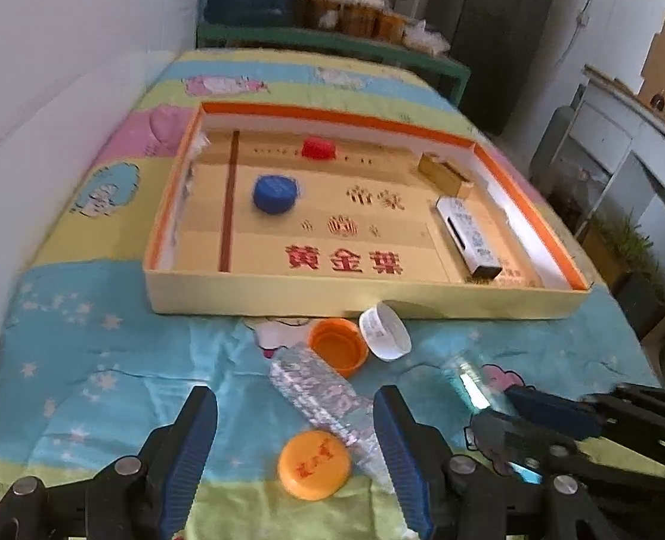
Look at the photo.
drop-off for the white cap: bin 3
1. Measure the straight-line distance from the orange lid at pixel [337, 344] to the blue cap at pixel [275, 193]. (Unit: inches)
4.5 inches
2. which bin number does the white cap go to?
It goes to bin 3.
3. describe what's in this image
A black gripper is over a cartoon-print cloth with some loose caps and shiny items, in front of a shallow box holding a few small things.
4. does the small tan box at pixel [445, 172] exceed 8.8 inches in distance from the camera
yes
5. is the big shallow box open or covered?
Open on top
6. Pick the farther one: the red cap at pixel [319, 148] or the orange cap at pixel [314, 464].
the red cap
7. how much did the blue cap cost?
Can't tell from a photo
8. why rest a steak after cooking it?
So it keeps its juices
